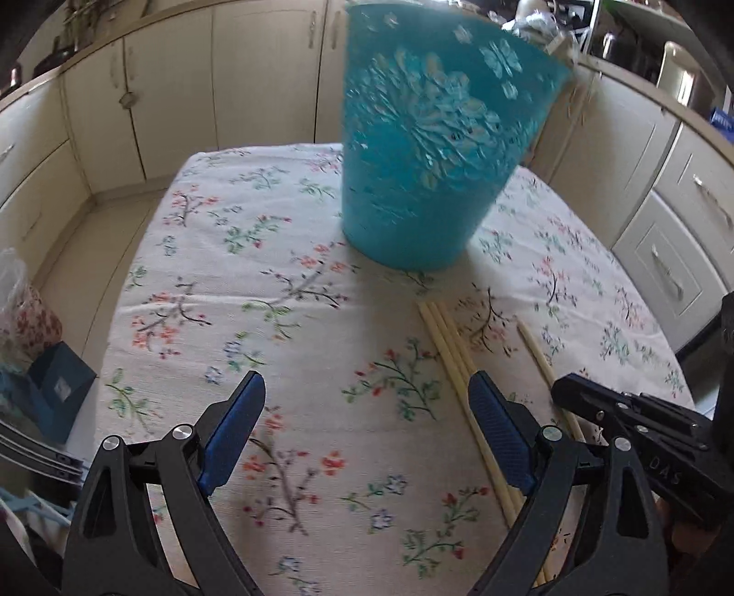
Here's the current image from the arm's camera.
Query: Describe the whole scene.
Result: A kitchen table is covered with a white cloth printed with flowers and branches. A teal container with a raised floral design stands on it, with thin tan sticks lying nearby. Pale cabinets and drawers surround the table, and black gripper fingers with blue pads are visible in the foreground.
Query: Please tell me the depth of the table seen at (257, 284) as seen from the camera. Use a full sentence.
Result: The camera's distance to the table seen at (257, 284) comes out to 16.5 centimeters.
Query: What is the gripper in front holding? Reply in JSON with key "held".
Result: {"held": null}
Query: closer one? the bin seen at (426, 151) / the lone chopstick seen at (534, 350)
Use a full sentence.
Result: In the depth comparison of the bin seen at (426, 151) and the lone chopstick seen at (534, 350), the closer one is the bin.
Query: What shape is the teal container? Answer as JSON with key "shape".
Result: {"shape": "tapered round bucket, wider at the top"}
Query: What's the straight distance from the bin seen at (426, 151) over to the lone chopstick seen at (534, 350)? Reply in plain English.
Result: Straight-line distance, the bin seen at (426, 151) to the lone chopstick seen at (534, 350): 13.8 centimeters.
